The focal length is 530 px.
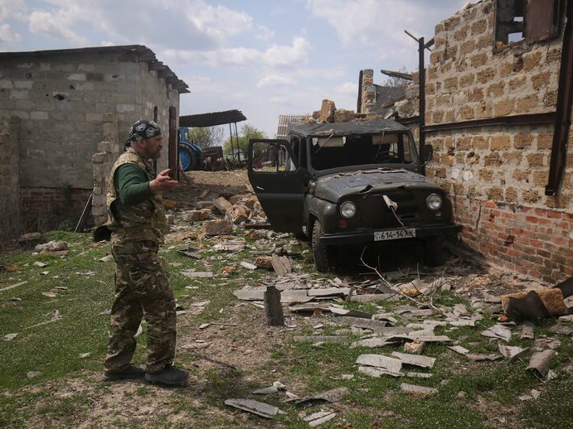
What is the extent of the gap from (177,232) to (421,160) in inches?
215

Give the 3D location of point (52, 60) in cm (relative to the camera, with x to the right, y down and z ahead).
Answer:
(-553, -366, 1246)

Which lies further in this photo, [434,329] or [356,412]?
[434,329]

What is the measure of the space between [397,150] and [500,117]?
1627mm

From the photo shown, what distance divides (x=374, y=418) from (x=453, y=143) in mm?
5680

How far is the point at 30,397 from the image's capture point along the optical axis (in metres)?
3.70

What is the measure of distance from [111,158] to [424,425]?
9911mm

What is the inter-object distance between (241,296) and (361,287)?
1.52 meters

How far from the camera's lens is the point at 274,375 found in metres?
4.11

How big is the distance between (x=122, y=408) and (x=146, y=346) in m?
1.26

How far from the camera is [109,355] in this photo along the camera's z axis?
3.92 metres

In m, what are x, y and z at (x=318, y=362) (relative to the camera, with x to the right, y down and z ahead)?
(0.26, 1.22, 4.34)

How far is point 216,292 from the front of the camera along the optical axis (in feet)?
21.7

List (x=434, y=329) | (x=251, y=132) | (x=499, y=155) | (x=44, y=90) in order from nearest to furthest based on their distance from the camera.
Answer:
(x=434, y=329) < (x=499, y=155) < (x=44, y=90) < (x=251, y=132)

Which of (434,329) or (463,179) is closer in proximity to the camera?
(434,329)

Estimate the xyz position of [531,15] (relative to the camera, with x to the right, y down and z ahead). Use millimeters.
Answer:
(2957, -2411, 6412)

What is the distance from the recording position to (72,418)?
3.39 metres

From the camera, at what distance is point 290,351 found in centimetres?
461

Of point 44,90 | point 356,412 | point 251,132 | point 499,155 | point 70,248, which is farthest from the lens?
point 251,132

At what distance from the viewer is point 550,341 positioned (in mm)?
4536

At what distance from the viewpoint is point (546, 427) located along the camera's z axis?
320 cm

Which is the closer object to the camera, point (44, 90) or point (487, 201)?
point (487, 201)

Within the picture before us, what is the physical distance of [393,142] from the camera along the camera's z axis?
26.6 ft
